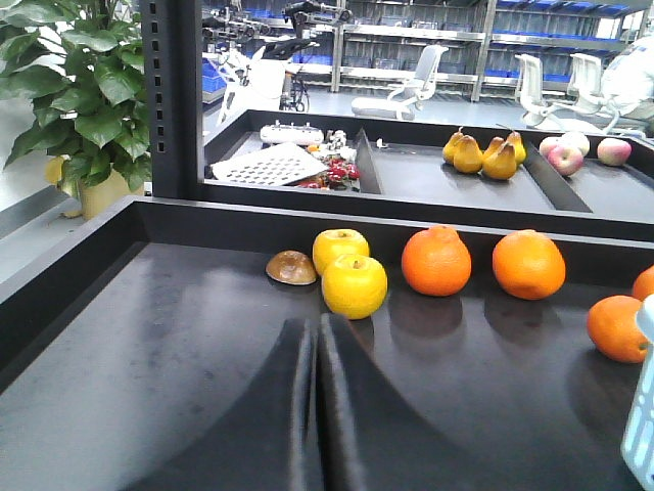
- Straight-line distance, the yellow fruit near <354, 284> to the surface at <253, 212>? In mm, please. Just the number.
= 248
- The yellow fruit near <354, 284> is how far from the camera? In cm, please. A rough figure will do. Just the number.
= 66
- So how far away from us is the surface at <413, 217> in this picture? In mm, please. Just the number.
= 912
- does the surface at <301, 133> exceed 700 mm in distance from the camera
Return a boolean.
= True
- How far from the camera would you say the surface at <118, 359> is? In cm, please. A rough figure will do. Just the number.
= 58
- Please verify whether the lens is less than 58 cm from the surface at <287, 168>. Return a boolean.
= False
